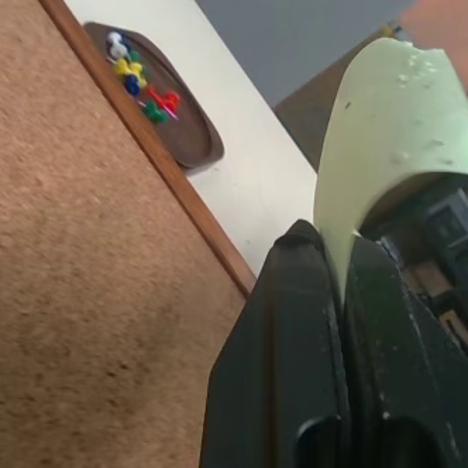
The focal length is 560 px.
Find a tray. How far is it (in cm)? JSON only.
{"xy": [175, 123], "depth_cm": 30.5}
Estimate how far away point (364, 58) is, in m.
0.10
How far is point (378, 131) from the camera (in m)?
0.08
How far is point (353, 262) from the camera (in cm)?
7.6
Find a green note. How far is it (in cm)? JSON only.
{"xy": [399, 145], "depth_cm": 7.8}
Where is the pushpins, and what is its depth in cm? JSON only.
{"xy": [133, 85], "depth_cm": 26.7}
